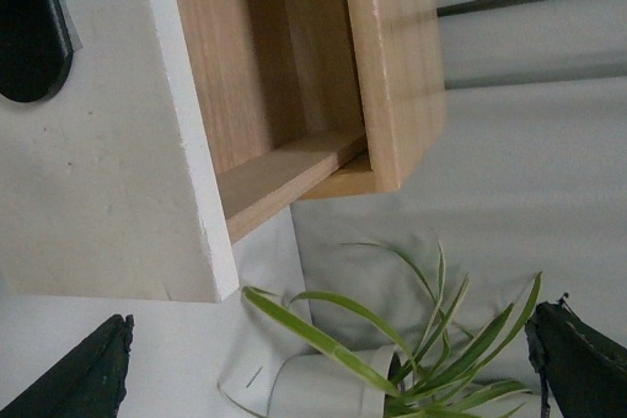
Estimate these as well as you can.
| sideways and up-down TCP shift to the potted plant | 0.130 m right, then 0.330 m down |
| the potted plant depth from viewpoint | 0.466 m |
